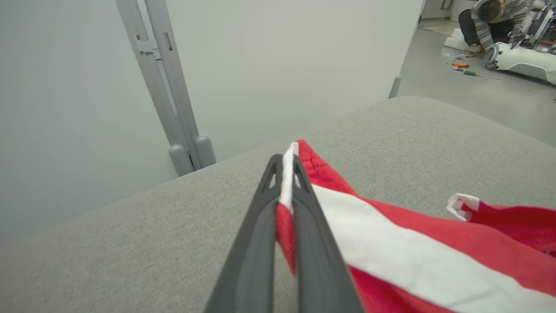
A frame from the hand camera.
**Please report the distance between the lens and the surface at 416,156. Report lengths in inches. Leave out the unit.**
12.9

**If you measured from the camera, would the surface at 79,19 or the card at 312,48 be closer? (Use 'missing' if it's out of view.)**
missing

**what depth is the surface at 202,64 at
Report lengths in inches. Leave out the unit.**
19.2

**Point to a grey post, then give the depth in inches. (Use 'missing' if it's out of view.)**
179,86, 19.1 inches

